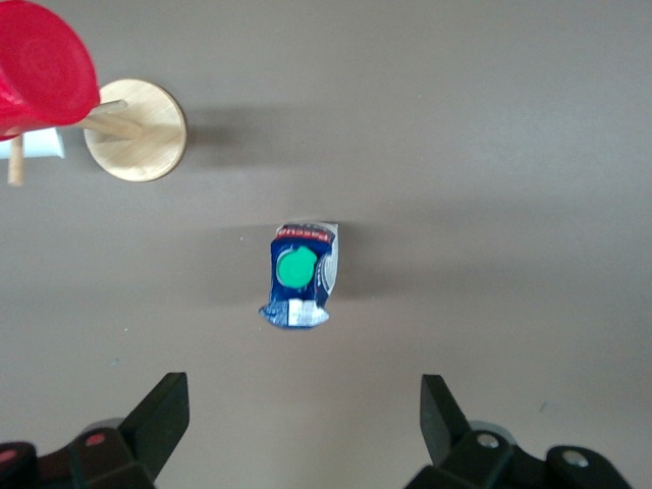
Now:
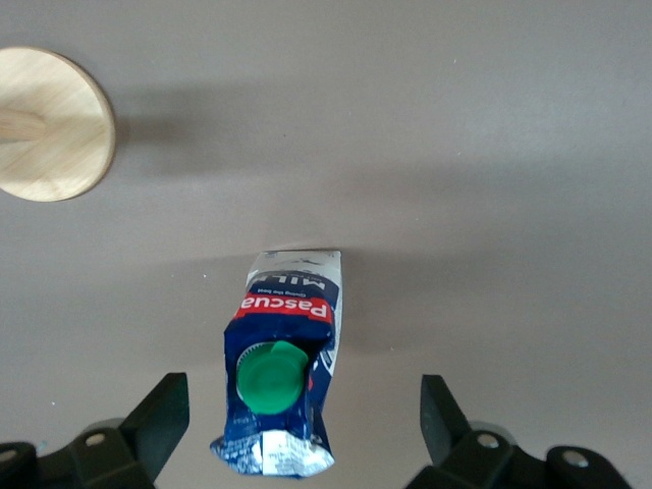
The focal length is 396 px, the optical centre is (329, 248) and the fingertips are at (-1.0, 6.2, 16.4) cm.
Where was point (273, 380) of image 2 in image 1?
[297, 267]
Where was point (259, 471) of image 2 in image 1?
[287, 323]
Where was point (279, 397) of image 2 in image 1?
[300, 278]
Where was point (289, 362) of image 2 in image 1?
[306, 258]
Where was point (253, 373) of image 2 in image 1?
[286, 265]
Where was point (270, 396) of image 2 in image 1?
[295, 277]
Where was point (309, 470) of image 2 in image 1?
[314, 321]
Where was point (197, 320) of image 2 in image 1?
[234, 272]
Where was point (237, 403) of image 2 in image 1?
[276, 284]
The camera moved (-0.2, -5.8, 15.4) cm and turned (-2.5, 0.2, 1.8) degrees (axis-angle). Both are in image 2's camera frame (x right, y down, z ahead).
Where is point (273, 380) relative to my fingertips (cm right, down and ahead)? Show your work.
In image 1: (297, 267)
Lens distortion: small
Without the rotation = (297, 267) rotated by (2.5, -0.2, -1.8) degrees = (296, 251)
Disparity in y = 251 - 380 = -129 px
Pixels from centre = 251 - 248 = 3 px
Depth = (focal length × move down - pixels from centre × move ahead) / disparity = (396 × (-5.8) - 3 × 15.4) / (-129) = (-2296.8 - 46.2) / (-129) = -2343 / (-129) = 18.2 cm
Right of the camera = (x - centre x) × depth / focal length = (273 - 329) × 18.2 / 396 = -2.6 cm
Down from the camera = (y - centre y) × depth / focal length = (380 - 248) × 18.2 / 396 = 6.1 cm
From the fingertips = (right, down, depth) - fingertips = (-2.6, 6.1, 18.2) - (-1.0, 6.2, 16.4) = (-1.6, -0.1, 1.8) cm
Would closing now pinch that exact spot? no
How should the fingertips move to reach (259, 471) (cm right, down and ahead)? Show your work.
In image 1: (287, 323)
Lens distortion: small
Without the rotation = (287, 323) rotated by (2.5, -0.2, -1.8) degrees = (288, 307)
Disparity in y = 307 - 471 = -164 px
Pixels from centre = 307 - 248 = 59 px
Depth = (focal length × move down - pixels from centre × move ahead) / disparity = (396 × (-5.8) - 59 × 15.4) / (-164) = (-2296.8 - 908.6) / (-164) = -3205.4 / (-164) = 19.5 cm
Right of the camera = (x - centre x) × depth / focal length = (259 - 329) × 19.5 / 396 = -3.4 cm
Down from the camera = (y - centre y) × depth / focal length = (471 - 248) × 19.5 / 396 = 11.0 cm
From the fingertips = (right, down, depth) - fingertips = (-3.4, 11.0, 19.5) - (-1.0, 6.2, 16.4) = (-2.4, 4.8, 3.1) cm
Would closing now pinch that exact spot? no
